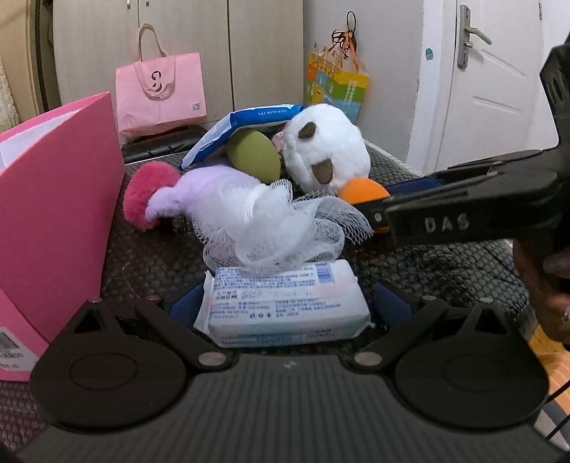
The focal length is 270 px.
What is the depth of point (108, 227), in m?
0.202
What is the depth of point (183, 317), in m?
0.107
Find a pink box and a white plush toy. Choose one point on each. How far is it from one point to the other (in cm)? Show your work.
Pink box: pixel (62, 166), depth ≈ 12.2 cm
White plush toy: pixel (323, 148), depth ≈ 20.7 cm
Difference across the image ≈ 17.5 cm
Depth difference = 20.7 − 12.2 = 8.5 cm
Total distance = √(difference across the image² + depth difference²) = √(17.5² + 8.5²) = 19.5 cm
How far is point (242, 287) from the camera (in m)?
0.136
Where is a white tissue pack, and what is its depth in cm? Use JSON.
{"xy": [315, 302], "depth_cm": 13.0}
